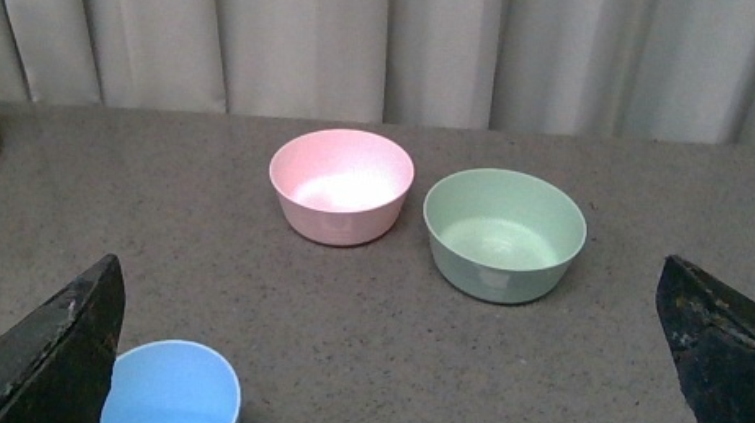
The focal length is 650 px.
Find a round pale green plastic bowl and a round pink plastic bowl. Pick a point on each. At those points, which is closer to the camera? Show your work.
Round pale green plastic bowl: at (507, 232), depth ≈ 52.7 cm
Round pink plastic bowl: at (340, 180), depth ≈ 59.3 cm
Comparison: 52.7 < 59.3
Closer to the camera: round pale green plastic bowl
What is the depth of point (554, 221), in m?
0.503
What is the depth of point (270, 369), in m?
0.419
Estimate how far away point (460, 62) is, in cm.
65.5
